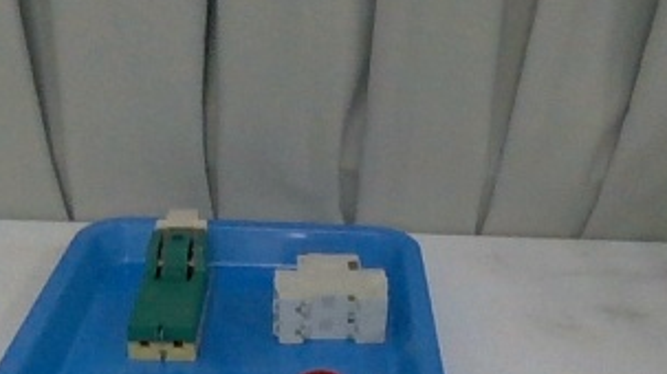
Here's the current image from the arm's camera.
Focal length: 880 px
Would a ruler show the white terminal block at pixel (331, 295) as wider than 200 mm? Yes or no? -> no
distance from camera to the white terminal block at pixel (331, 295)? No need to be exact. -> 581 mm
